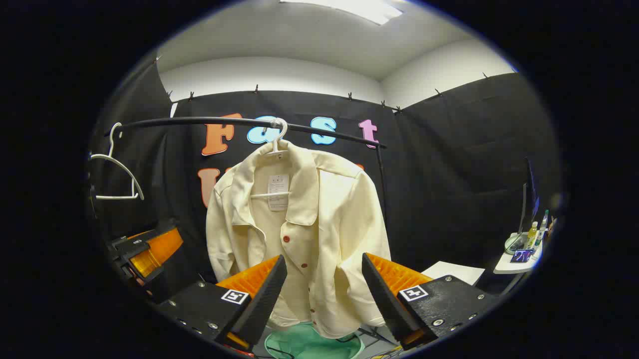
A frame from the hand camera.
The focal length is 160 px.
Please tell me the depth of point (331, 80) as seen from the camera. 198.4 cm
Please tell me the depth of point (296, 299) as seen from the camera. 33.4 cm
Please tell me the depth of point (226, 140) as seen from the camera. 89.4 cm
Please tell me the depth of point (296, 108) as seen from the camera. 110.8 cm
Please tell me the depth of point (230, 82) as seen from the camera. 137.4 cm
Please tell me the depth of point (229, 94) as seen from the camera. 95.1 cm
